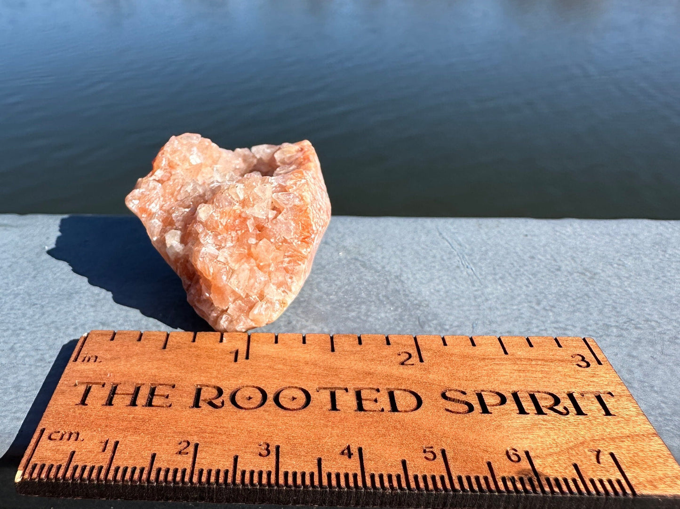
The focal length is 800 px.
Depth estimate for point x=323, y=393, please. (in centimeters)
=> It's 11.1cm away.
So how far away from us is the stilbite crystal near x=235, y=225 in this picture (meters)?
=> Around 0.122m.
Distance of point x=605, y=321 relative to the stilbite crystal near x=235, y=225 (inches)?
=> Straight line: 2.4in.
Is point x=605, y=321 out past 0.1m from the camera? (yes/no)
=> Yes.
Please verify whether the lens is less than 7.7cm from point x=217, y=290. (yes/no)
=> No.
